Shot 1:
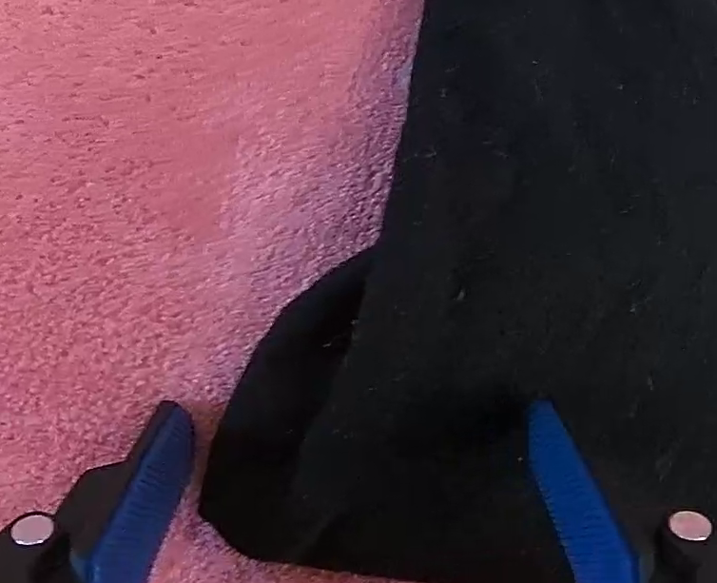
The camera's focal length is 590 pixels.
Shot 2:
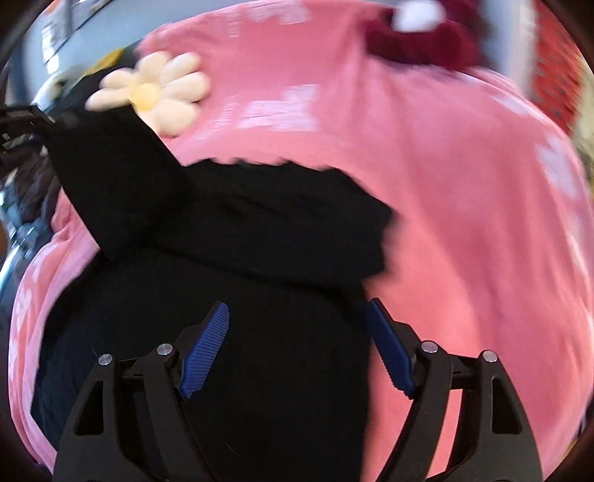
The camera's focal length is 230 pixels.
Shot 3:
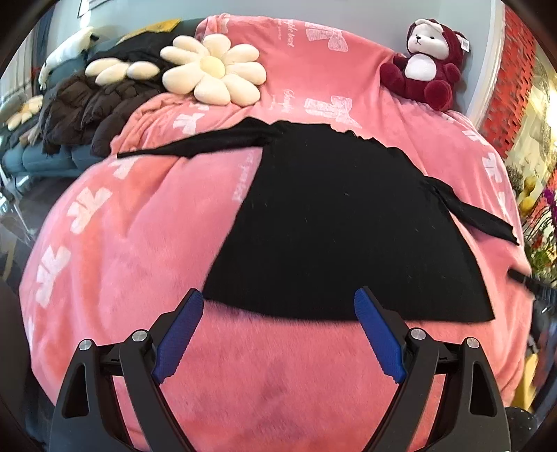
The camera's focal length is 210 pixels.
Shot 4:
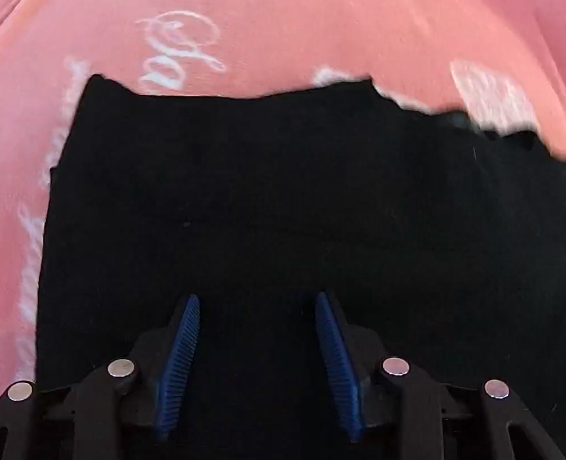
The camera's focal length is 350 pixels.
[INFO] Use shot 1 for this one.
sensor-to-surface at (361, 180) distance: 137mm
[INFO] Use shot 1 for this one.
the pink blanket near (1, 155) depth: 110mm
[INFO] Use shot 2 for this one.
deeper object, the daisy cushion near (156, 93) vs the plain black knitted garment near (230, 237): The daisy cushion
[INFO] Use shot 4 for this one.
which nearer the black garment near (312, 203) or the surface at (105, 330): The surface at (105, 330)
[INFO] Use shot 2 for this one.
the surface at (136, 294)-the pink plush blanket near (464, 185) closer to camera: The surface at (136, 294)
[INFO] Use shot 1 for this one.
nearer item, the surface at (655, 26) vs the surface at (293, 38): The surface at (293, 38)
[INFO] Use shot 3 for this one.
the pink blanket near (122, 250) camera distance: 230mm
